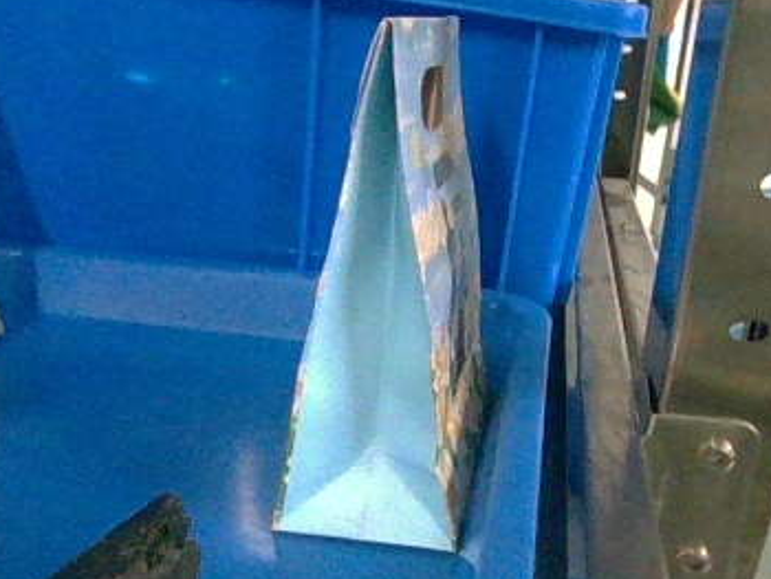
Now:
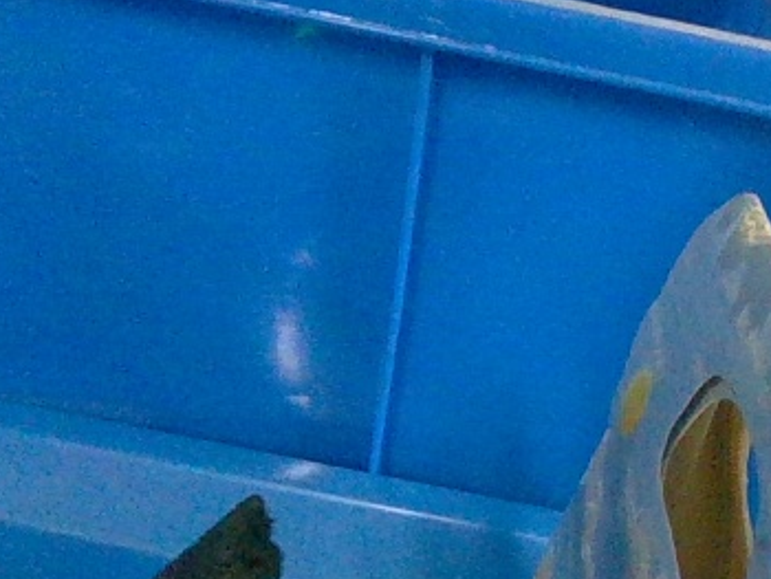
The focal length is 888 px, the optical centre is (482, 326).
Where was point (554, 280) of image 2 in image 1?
hidden
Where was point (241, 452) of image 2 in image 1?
[217, 263]
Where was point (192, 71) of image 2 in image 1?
[190, 11]
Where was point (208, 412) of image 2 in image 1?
[196, 235]
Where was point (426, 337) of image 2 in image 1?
[326, 169]
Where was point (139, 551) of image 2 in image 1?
[152, 330]
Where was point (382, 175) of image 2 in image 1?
[295, 65]
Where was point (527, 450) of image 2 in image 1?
hidden
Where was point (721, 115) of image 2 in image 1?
[472, 21]
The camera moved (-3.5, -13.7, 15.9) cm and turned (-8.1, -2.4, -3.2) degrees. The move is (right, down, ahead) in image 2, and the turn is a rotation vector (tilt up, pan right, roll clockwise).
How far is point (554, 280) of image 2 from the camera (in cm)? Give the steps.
In image 1: hidden, so can't triangulate
Depth: about 22.5 cm
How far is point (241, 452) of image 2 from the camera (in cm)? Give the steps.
In image 1: (217, 263)
Lens distortion: small
With the camera's turn undone = (217, 263) rotated by (8.1, 2.4, 3.2) degrees = (259, 122)
Disparity in y = 122 - 452 = -330 px
Pixels from centre = 122 - 326 = -204 px
Depth = (focal length * move down - pixels from centre * move ahead) / disparity = (888 * (-13.7) - (-204) * 15.9) / (-330) = (-12165.6 - (-3243.6)) / (-330) = -8922 / (-330) = 27.0 cm
